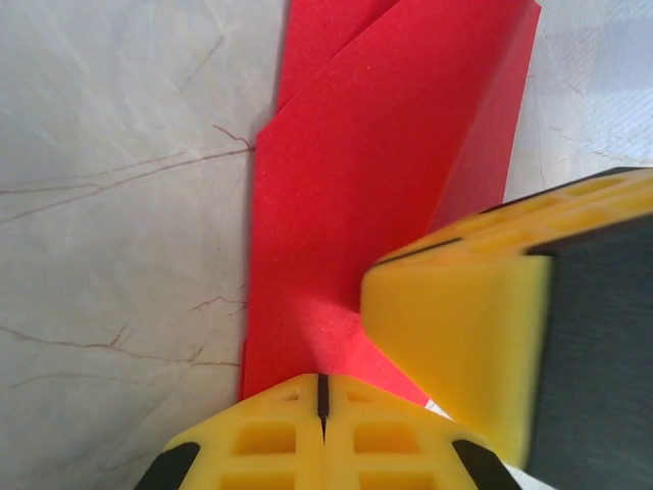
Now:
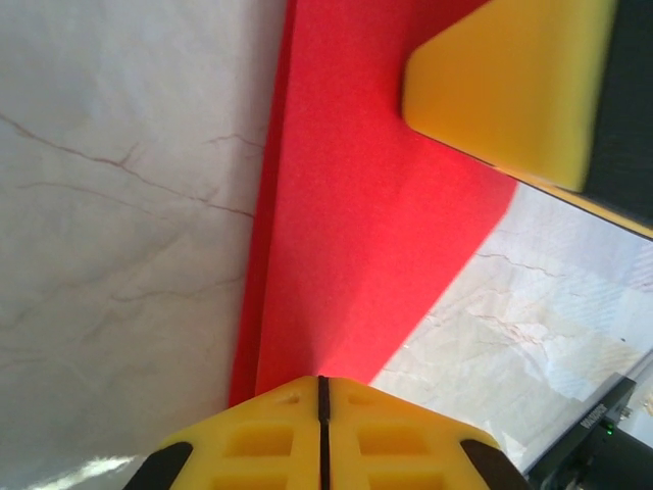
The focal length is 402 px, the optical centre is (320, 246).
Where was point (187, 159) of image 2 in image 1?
[173, 328]
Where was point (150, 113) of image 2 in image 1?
[138, 296]
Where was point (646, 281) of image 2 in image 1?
hidden
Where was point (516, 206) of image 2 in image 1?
hidden
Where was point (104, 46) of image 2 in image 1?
[97, 249]
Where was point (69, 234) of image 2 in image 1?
[60, 418]
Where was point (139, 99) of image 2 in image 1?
[128, 286]
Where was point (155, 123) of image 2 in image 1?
[143, 303]
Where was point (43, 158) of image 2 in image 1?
[37, 355]
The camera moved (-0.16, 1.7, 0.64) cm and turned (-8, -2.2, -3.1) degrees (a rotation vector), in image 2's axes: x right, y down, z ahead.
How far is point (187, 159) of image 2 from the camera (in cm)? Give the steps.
Match in image 1: (173, 328)
Lens distortion: small
With the camera's turn undone = (173, 328) rotated by (8, 2.2, 3.1) degrees = (190, 263)
Disparity in y = 263 − 159 = 104 px
Pixels from centre = 263 − 246 = 17 px
Depth = (focal length × move down − pixels from centre × move ahead) ÷ disparity = (402 × 1.7 − 17 × 0.64) ÷ 104 = (683.4 − 10.88) ÷ 104 = 672.52 ÷ 104 = 6.5 cm
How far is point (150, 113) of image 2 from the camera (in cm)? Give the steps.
Match in image 1: (138, 296)
Lens distortion: small
With the camera's turn undone = (138, 296) rotated by (8, 2.2, 3.1) degrees = (156, 230)
Disparity in y = 230 − 113 = 117 px
Pixels from centre = 230 − 246 = -16 px
Depth = (focal length × move down − pixels from centre × move ahead) ÷ disparity = (402 × 1.7 − (-16) × 0.64) ÷ 117 = (683.4 − (-10.24)) ÷ 117 = 693.64 ÷ 117 = 5.9 cm
